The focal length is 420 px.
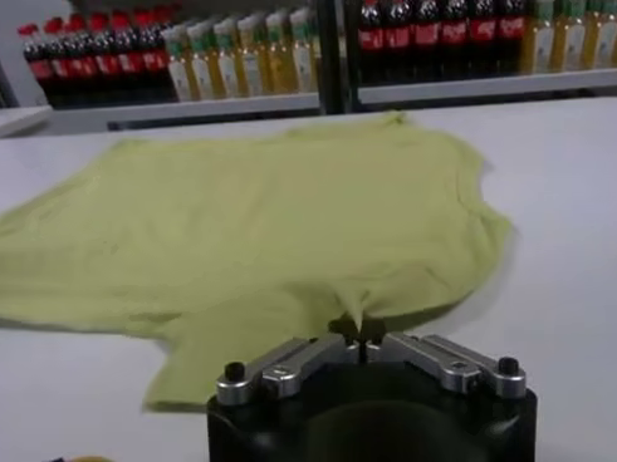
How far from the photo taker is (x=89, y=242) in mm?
413

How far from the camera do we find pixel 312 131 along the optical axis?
615 mm

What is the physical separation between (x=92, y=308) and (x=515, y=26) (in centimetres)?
110.4

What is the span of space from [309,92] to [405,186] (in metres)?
0.809

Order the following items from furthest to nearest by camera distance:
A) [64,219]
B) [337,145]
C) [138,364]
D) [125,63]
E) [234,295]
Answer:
[125,63] > [337,145] > [64,219] > [234,295] > [138,364]

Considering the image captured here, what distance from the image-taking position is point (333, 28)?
3.269 ft

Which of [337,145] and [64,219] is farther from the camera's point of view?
[337,145]

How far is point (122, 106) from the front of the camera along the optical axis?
4.199ft

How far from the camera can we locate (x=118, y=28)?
3.928ft

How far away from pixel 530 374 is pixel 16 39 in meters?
2.276

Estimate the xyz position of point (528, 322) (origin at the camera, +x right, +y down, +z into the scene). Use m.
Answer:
(0.138, 0.057, 0.248)

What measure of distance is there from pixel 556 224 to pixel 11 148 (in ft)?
2.728

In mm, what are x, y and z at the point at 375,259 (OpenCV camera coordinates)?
(53, 22, 325)

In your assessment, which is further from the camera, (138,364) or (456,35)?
(456,35)

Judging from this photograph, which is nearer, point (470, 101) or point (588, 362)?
point (588, 362)

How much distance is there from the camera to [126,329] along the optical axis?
0.297 m

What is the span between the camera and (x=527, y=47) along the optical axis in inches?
40.03

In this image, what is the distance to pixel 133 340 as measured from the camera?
0.289m

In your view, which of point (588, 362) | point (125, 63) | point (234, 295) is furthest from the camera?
point (125, 63)

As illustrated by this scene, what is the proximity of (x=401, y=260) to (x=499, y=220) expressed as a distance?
0.337ft

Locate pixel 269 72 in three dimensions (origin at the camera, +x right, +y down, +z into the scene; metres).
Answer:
(-0.105, -0.443, 1.180)

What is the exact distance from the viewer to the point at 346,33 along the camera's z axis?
1.065 m

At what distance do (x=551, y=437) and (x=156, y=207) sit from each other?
16.26 inches
